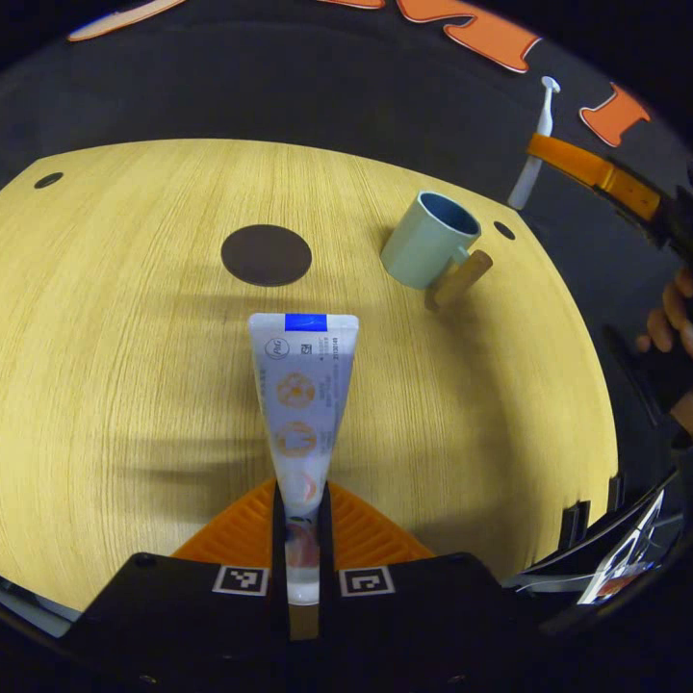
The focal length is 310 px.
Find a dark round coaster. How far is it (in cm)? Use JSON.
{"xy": [265, 251], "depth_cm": 27.1}
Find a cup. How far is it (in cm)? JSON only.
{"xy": [436, 232], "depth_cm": 23.5}
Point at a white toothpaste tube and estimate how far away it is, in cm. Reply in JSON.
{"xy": [303, 345], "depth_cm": 9.4}
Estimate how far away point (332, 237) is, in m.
0.299
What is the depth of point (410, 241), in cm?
26.0
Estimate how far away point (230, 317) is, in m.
0.237
